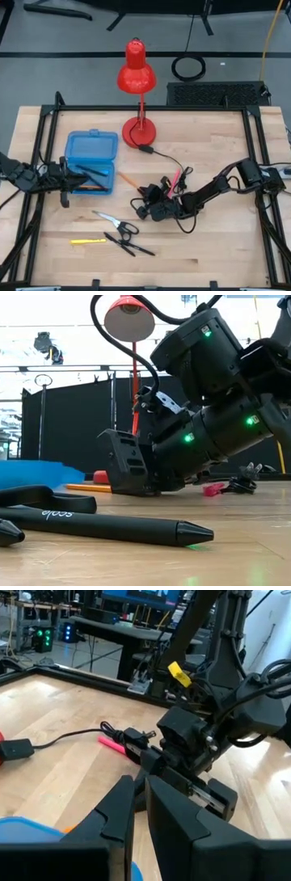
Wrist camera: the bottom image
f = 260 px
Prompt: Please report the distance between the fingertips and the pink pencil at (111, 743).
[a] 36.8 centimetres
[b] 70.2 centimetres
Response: a

